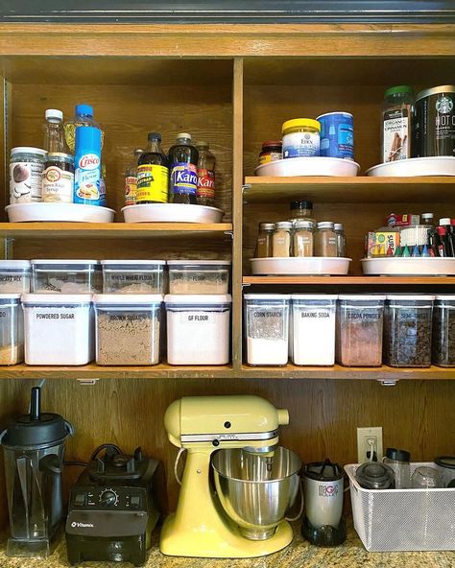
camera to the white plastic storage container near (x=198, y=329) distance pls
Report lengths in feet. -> 5.0 ft
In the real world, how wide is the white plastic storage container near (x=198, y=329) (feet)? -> 0.5 ft
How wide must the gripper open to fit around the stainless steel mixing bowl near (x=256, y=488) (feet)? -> 0.6 ft
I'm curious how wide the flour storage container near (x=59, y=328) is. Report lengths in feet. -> 0.5 ft
